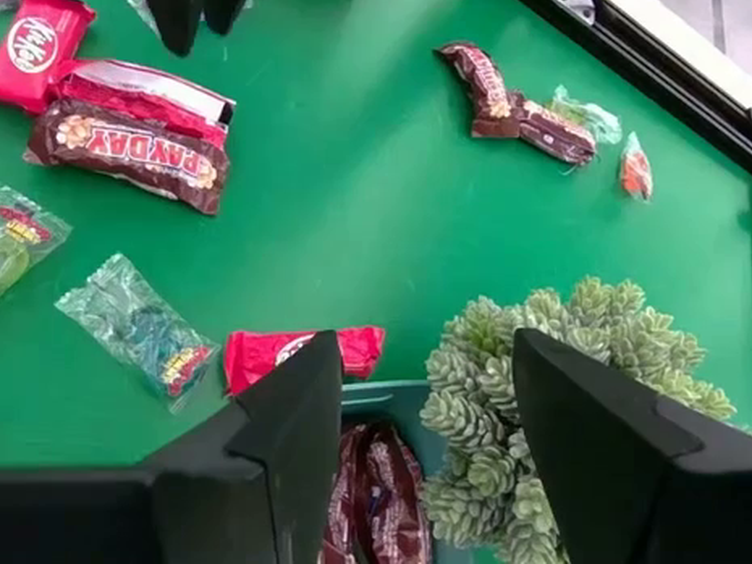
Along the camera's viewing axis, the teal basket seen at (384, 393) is 24.6 cm out.
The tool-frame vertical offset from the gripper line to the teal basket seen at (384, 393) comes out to 8.5 cm down.
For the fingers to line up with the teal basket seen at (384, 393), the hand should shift 0.6 cm to the left.
